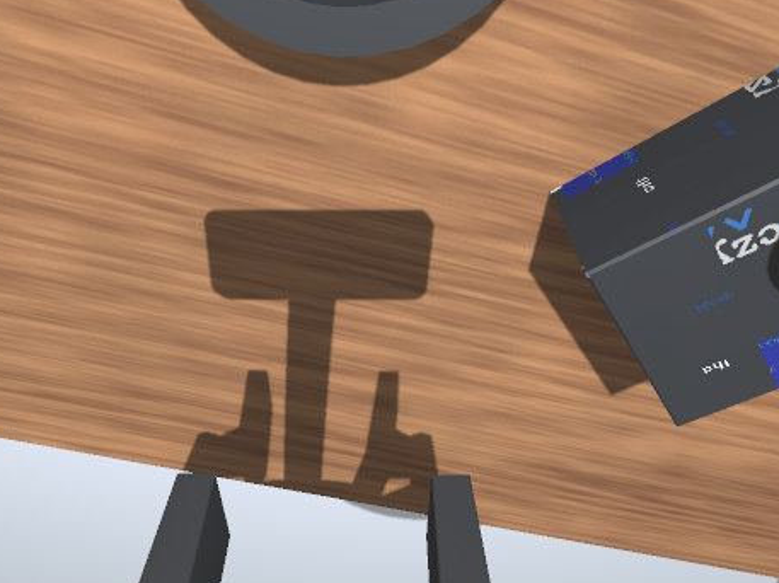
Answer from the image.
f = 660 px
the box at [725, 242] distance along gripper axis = 6 cm
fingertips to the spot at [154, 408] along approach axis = 10 cm
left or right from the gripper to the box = Right
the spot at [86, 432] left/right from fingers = 11 cm left
